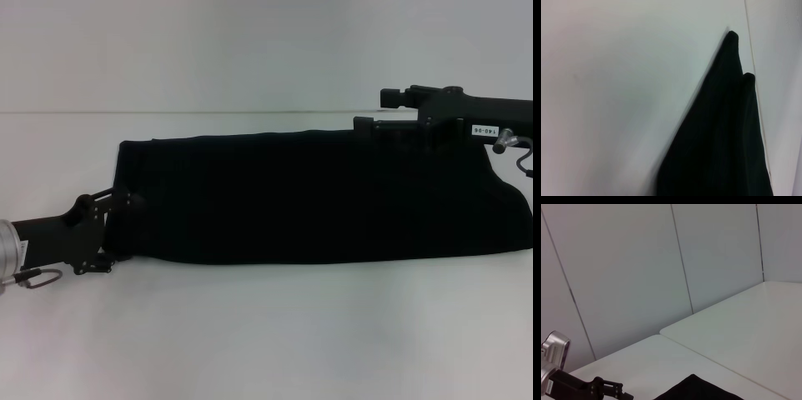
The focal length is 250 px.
sensor-to-surface at (593, 149) distance ... 12.8 cm.
larger camera distance the surface at (743, 21) or the black shirt at pixel (725, 138) ... The surface at (743, 21).
the surface at (793, 39) z-depth ... 67.2 cm.
farther target (the surface at (567, 182), the surface at (791, 68)) ... The surface at (791, 68).
the surface at (579, 49) camera range ... 11.6 cm.
Euclidean distance the black shirt at pixel (725, 138) to the surface at (605, 133) ... 12.5 cm.
